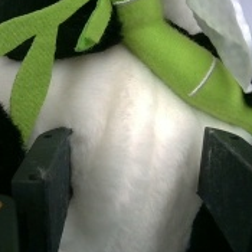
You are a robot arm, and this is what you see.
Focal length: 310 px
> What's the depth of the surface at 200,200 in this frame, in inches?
approx. 4.1in
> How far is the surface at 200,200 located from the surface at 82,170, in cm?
approx. 4.0cm
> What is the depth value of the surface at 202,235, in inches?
approx. 4.0in
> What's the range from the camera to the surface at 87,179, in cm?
approx. 10.0cm
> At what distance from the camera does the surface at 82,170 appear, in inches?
approx. 4.0in
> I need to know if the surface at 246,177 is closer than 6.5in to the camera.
yep
